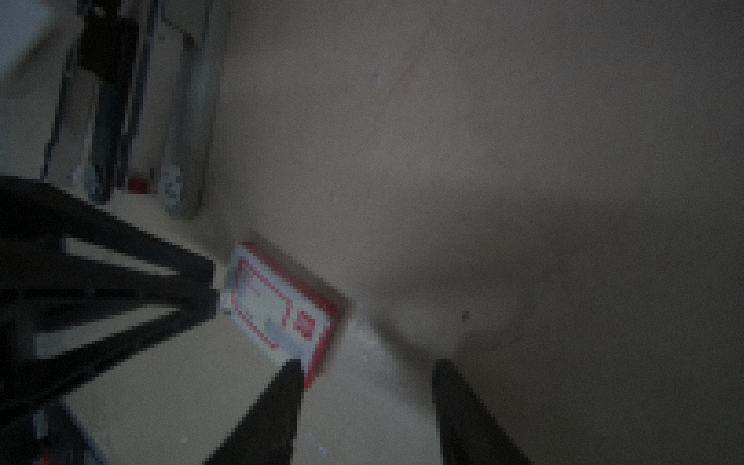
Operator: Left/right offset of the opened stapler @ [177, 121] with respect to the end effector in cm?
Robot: left by 12.1cm
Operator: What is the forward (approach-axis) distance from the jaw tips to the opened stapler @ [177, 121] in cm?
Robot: about 12.1cm
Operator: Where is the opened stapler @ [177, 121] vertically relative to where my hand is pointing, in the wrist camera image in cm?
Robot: up by 7.0cm
